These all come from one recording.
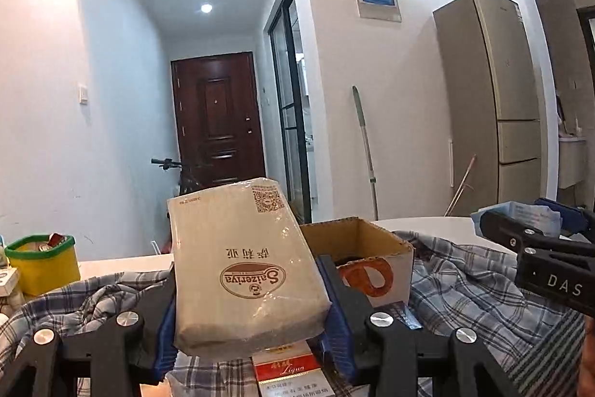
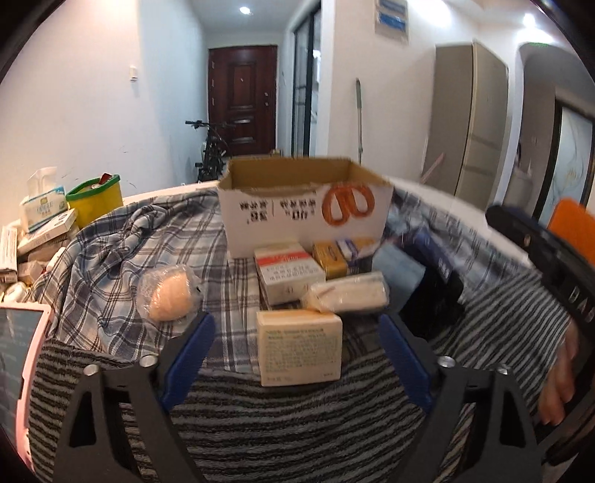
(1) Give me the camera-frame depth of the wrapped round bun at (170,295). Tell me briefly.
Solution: The depth is 181 mm.
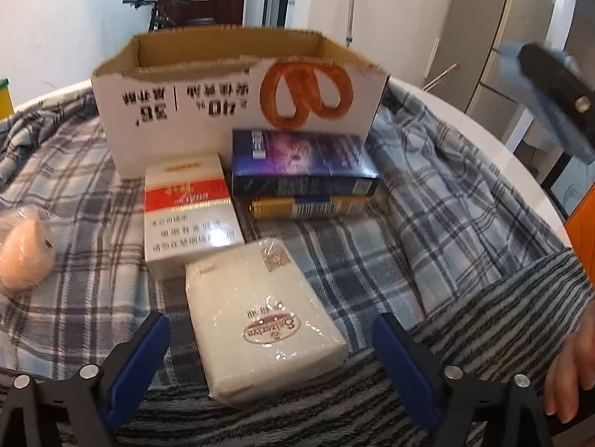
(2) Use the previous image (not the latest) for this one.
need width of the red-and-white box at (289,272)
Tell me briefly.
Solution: Best guess: 57 mm.
